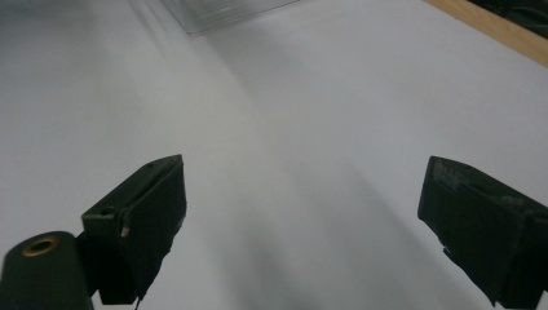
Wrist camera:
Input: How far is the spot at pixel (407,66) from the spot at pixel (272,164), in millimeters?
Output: Around 188 millimeters.
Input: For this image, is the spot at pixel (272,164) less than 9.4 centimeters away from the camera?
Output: No
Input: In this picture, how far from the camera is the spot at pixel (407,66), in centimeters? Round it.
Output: Estimated at 29 centimeters.
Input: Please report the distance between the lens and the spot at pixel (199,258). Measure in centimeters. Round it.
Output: That's 18 centimeters.
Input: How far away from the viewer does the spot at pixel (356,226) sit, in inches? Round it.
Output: The camera is 8 inches from the spot at pixel (356,226).
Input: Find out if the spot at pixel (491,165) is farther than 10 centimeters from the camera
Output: Yes
